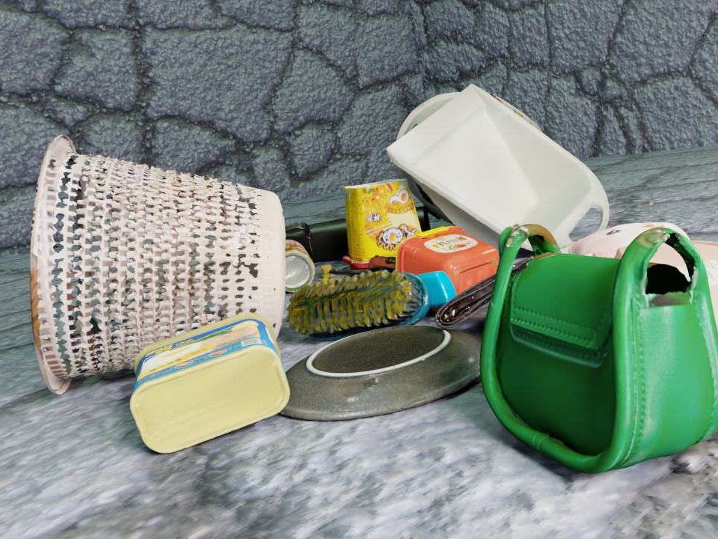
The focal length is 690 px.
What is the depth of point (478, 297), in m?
0.58
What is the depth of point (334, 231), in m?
1.08
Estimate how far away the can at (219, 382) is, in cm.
48.1
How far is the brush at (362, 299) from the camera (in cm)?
64.3
